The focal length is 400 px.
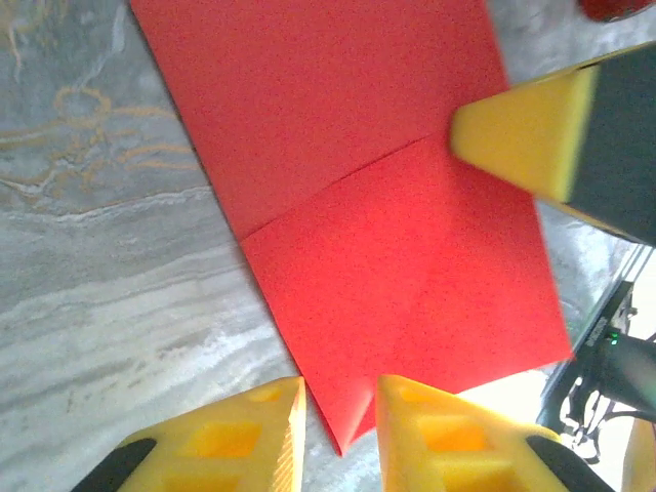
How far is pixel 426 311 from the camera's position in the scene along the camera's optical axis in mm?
143

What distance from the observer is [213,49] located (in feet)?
0.310

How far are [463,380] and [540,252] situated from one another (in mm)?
56

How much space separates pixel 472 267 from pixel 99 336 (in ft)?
0.376

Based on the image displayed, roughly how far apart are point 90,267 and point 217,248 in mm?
29

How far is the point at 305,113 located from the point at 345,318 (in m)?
0.065

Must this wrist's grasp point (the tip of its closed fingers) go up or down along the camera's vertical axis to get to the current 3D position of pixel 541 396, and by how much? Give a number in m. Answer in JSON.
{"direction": "down", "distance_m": 0.081}

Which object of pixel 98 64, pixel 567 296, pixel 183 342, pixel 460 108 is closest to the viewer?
pixel 98 64

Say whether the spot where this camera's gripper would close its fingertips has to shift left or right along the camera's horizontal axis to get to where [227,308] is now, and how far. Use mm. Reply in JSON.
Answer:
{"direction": "left", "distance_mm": 30}

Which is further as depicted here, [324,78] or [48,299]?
[324,78]

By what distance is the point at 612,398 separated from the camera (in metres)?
0.353

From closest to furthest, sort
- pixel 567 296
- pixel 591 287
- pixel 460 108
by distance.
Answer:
1. pixel 460 108
2. pixel 567 296
3. pixel 591 287

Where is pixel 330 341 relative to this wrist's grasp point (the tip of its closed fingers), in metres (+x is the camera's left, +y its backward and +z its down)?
(0.002, -0.039, -0.004)

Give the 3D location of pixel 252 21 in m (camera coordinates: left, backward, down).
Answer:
(0.020, -0.099, -0.056)

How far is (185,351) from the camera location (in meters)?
0.103

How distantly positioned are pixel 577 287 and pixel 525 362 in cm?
20.8

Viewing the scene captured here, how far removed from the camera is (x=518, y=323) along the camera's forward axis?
0.150m

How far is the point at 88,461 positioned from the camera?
9.1cm

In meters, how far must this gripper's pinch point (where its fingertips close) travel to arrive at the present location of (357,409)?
0.057

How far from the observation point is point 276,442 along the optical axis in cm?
6.3

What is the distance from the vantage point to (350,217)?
4.93 inches

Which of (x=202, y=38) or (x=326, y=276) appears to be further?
(x=326, y=276)

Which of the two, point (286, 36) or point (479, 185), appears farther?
point (479, 185)

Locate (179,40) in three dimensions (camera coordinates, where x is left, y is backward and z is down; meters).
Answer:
(0.034, -0.090, -0.046)

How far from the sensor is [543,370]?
0.977 ft

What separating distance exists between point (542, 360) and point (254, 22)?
0.501ft

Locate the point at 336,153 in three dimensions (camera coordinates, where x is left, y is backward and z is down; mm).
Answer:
(-1, -120, -28)
